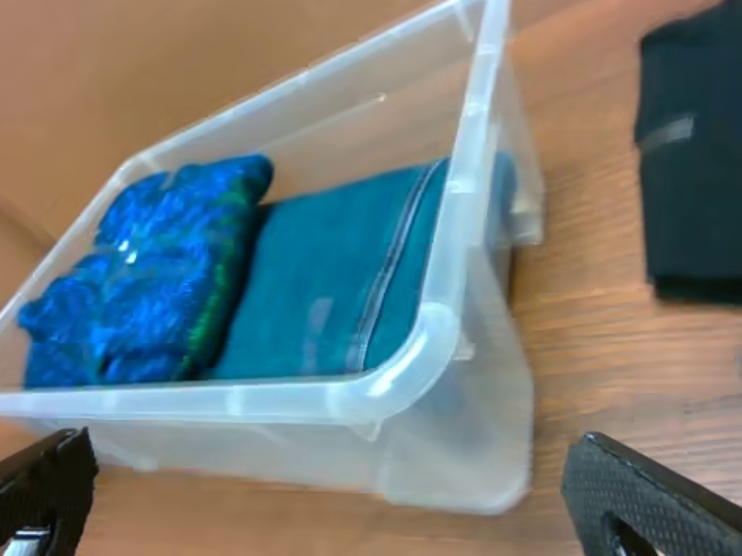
Along the gripper's pointing direction, the container at (224,403) lies ahead of the fingertips by 0.074 m.
